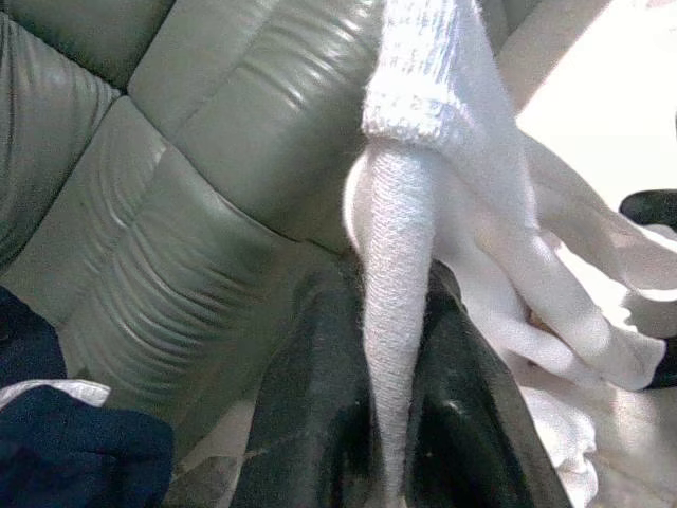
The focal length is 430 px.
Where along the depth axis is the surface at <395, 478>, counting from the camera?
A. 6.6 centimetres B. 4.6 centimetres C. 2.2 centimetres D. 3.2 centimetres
A. 6.6 centimetres
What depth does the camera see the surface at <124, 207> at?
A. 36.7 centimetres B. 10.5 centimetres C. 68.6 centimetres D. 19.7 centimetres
C. 68.6 centimetres
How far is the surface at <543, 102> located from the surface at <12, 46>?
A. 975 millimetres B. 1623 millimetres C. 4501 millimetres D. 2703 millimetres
A. 975 millimetres
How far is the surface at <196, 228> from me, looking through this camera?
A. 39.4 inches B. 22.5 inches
B. 22.5 inches
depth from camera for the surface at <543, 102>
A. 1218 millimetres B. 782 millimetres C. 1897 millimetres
B. 782 millimetres
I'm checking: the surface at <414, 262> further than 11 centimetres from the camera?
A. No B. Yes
A. No
